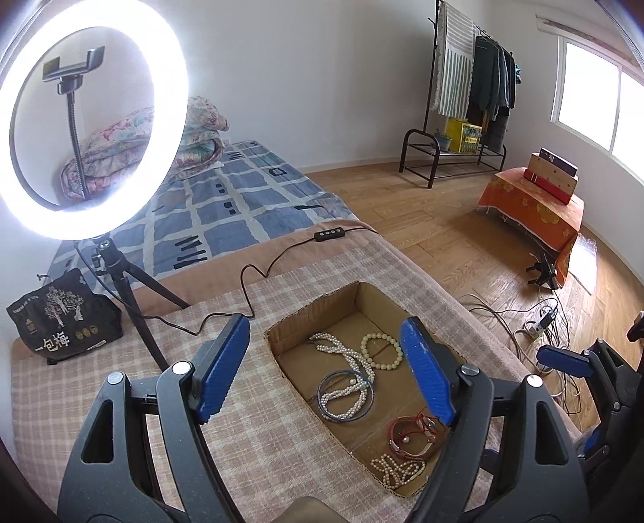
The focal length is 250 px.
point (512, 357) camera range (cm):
30.8
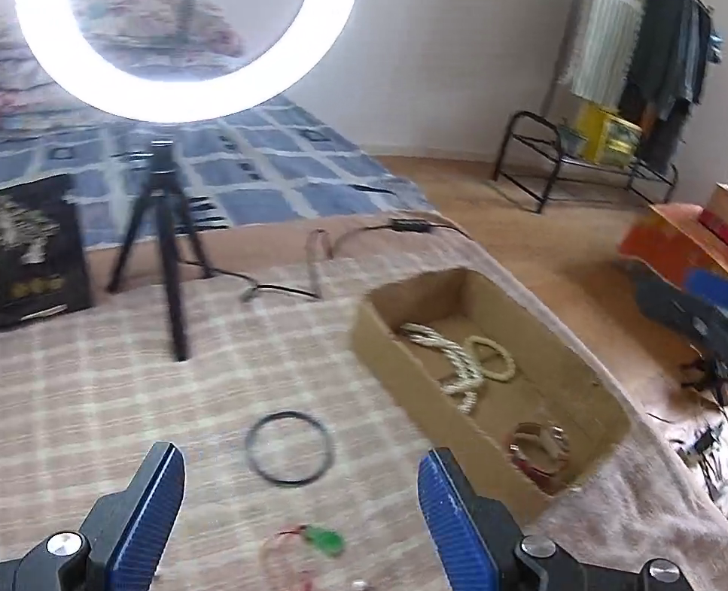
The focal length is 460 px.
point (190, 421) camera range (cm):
35.7
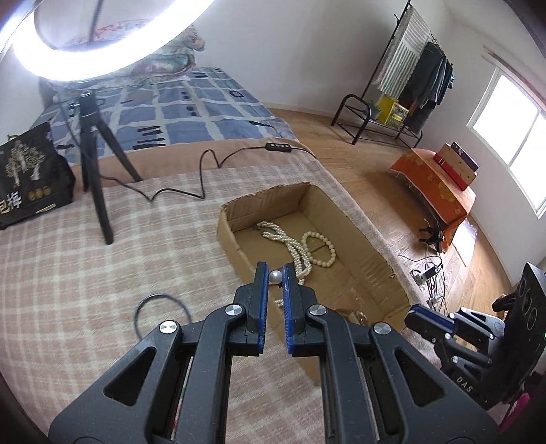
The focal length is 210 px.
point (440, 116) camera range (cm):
191.6
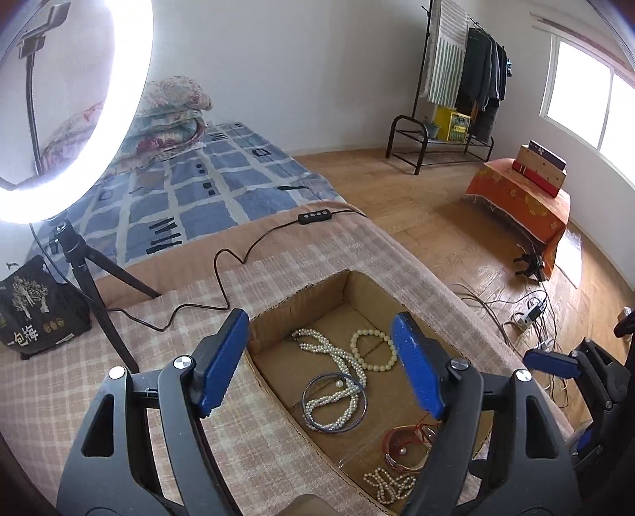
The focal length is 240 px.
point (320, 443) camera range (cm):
19.5
